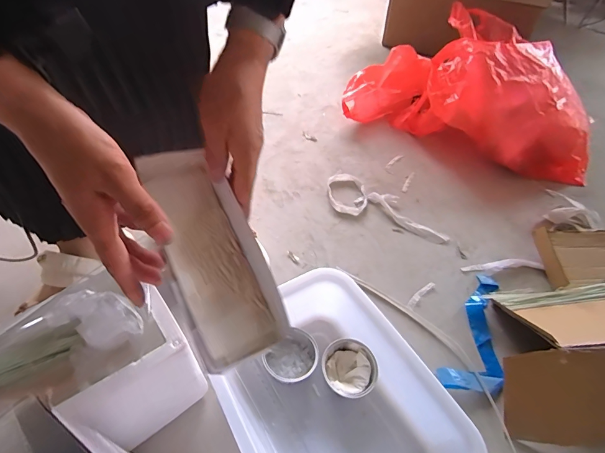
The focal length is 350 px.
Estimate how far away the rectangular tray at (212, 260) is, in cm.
35.8
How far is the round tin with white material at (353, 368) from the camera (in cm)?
52.8
